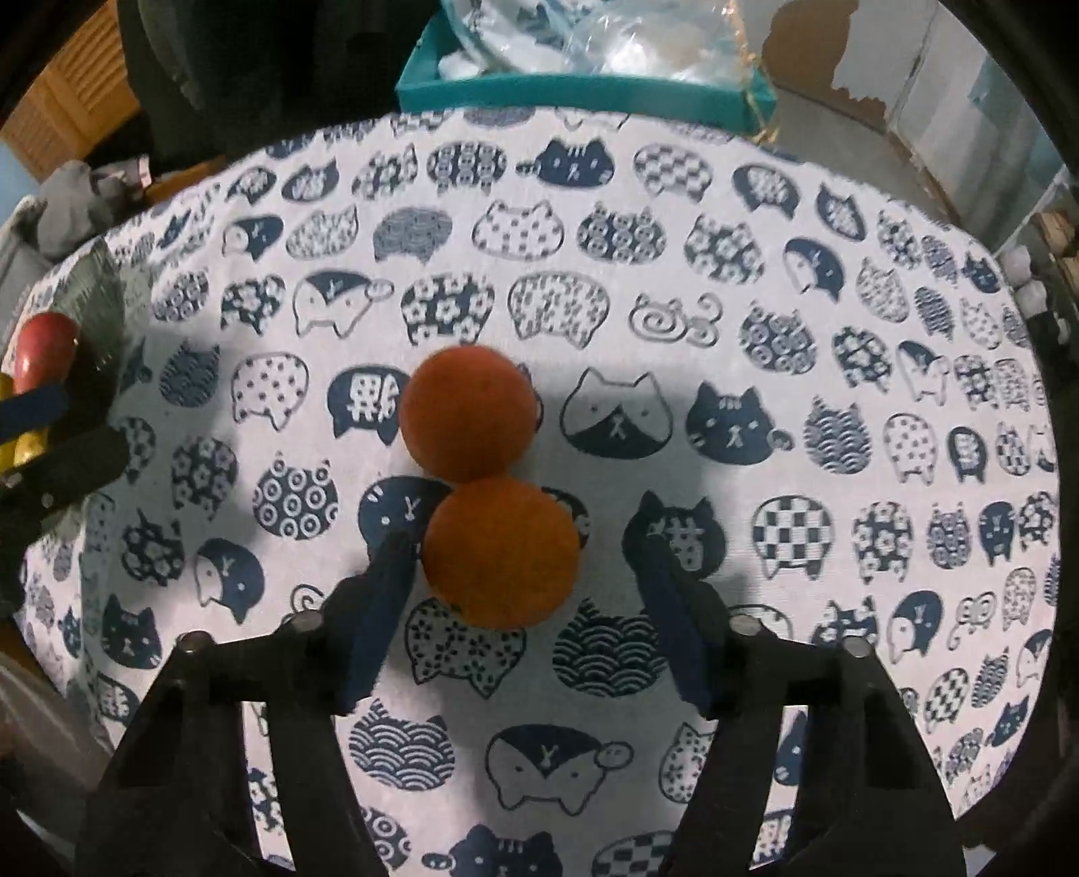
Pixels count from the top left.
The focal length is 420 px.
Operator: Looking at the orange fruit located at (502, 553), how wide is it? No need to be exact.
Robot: My estimate is 44 millimetres.
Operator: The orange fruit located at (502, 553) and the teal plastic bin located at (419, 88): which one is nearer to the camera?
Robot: The orange fruit, by the look of it.
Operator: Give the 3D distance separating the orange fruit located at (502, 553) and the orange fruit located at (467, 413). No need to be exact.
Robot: About 41 millimetres.
